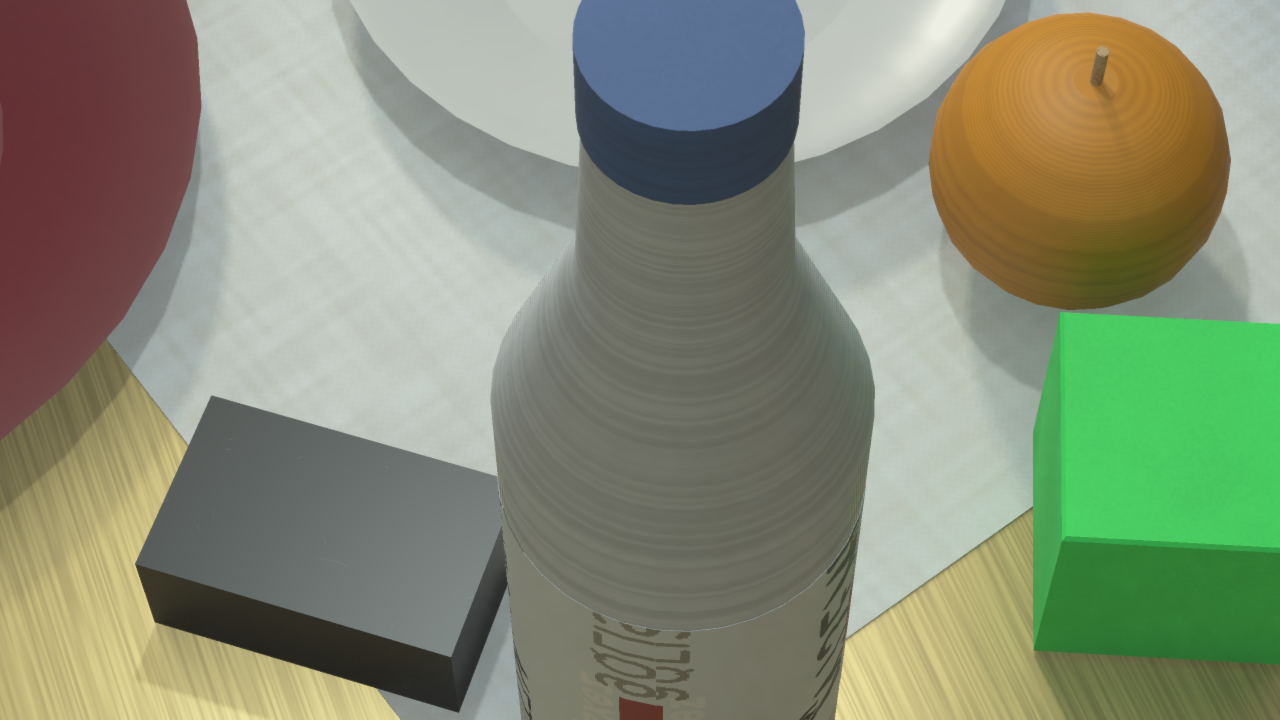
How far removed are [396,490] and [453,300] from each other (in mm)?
66

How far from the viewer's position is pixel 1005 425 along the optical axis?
24.32 inches

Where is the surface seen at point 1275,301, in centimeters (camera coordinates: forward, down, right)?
(63.3, -1.2, 13.5)

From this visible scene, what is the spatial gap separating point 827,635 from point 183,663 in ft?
0.506

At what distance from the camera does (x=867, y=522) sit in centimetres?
60.6

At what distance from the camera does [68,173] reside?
63.8 centimetres

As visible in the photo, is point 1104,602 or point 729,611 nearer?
point 729,611

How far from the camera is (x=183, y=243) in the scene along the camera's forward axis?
64.1 centimetres

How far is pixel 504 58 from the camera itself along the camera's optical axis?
0.653 metres

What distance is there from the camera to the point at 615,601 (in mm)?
463

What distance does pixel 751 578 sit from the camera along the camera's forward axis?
17.95 inches

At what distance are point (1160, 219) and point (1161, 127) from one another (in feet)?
0.060

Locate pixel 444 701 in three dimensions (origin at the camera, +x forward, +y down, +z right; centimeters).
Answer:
(58.3, 6.7, -3.8)

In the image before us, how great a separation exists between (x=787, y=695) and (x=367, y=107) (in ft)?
0.689

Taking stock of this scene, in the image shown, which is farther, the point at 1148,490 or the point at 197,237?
the point at 197,237

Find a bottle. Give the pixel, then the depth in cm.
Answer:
[682,393], 42.6 cm

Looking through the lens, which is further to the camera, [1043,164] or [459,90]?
[459,90]

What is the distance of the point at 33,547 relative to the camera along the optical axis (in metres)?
0.605
